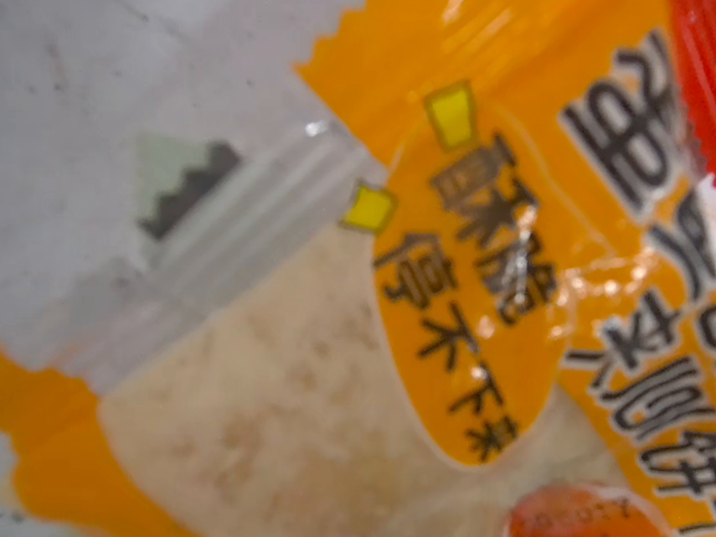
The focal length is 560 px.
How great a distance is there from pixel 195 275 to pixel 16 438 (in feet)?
0.107

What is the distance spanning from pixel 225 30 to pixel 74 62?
21 mm

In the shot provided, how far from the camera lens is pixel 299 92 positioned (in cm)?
9.3

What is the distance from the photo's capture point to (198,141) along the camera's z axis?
0.302 ft

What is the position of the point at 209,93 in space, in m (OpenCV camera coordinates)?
(-0.020, -0.023, 0.092)

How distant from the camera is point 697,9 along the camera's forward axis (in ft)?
0.279

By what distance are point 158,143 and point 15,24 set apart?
0.022 m

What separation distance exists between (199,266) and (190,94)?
23 mm

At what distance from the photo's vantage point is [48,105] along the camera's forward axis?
0.091 metres

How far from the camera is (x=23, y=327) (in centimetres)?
9.1

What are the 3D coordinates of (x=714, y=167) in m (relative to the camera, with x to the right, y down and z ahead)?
(0.062, -0.017, 0.089)

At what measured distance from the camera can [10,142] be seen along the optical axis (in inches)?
3.58

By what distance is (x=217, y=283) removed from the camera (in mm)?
92

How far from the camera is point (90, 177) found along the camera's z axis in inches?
3.60

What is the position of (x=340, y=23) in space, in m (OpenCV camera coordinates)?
(-0.002, -0.035, 0.093)

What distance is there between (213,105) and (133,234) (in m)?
0.021

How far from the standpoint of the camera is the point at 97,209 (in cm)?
9.1

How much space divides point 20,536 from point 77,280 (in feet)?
0.117
